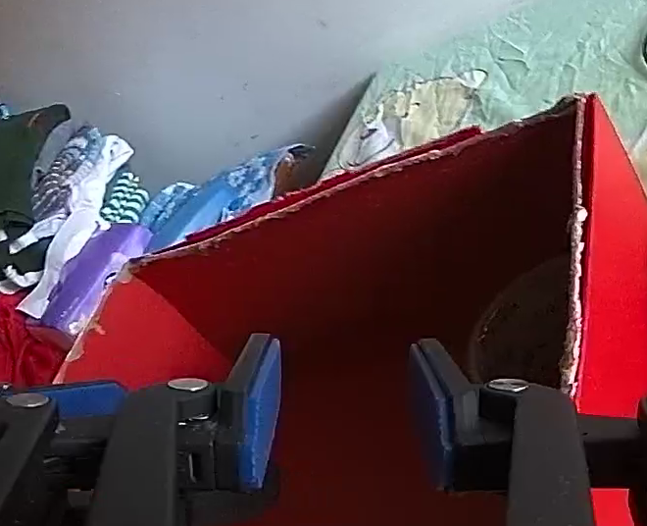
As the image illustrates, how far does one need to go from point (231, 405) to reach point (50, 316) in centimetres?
67.5

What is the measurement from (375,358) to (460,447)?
336 mm

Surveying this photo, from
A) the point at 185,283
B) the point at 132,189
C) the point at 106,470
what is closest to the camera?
the point at 106,470

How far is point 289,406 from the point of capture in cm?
46.4

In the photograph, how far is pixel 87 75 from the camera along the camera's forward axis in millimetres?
961

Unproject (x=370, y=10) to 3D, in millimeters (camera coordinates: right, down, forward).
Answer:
(49, -268, 747)

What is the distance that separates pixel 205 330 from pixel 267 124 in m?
0.501

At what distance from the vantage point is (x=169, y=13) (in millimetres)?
838

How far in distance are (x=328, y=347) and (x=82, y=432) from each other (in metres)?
0.347

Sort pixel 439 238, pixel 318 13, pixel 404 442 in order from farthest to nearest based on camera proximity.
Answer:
1. pixel 318 13
2. pixel 404 442
3. pixel 439 238

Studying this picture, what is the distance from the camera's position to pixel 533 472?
75 mm

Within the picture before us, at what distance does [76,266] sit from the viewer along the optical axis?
2.490 ft

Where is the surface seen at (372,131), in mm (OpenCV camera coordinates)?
(46, -123, 684)

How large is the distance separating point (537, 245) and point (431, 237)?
5.0cm

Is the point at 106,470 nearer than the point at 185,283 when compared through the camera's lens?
Yes

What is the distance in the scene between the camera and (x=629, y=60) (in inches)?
19.69

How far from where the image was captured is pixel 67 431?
0.091m

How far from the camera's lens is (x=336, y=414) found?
43.3cm

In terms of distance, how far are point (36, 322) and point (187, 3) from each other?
406 millimetres

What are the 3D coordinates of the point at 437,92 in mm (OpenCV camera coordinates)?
(106, -157, 662)

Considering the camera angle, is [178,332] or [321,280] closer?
[321,280]

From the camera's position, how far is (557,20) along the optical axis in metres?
0.616

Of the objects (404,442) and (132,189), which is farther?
(132,189)
